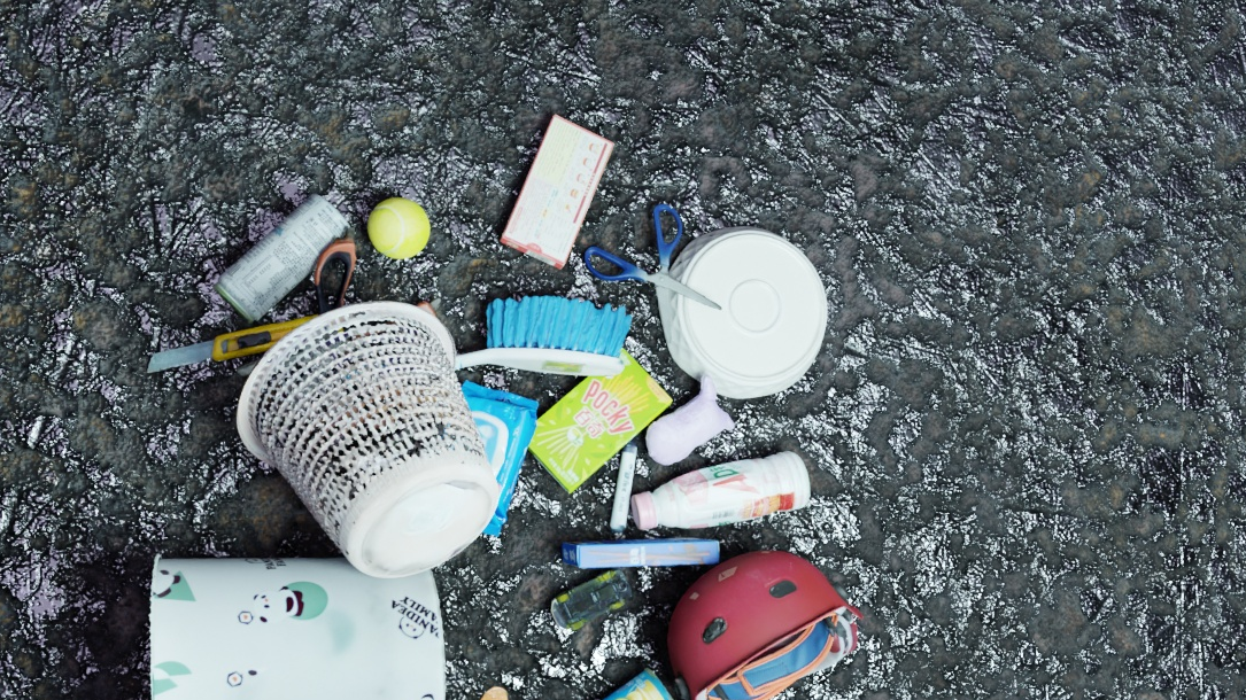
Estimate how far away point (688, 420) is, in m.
1.174
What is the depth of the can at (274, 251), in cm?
110.1
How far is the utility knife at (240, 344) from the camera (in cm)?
110.9
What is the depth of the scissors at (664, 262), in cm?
118.5
